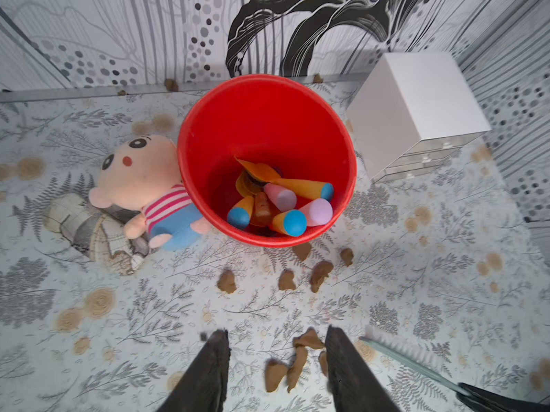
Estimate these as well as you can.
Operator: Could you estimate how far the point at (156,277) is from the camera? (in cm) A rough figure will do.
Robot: 37 centimetres
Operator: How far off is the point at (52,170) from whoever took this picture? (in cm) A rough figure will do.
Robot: 38 centimetres
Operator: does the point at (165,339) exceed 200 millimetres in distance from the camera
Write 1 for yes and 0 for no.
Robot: 1
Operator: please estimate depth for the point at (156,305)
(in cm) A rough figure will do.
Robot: 36 centimetres
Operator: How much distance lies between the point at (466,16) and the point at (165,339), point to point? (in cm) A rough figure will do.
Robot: 88 centimetres
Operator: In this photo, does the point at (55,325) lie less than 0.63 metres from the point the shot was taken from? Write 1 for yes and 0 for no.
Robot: 1
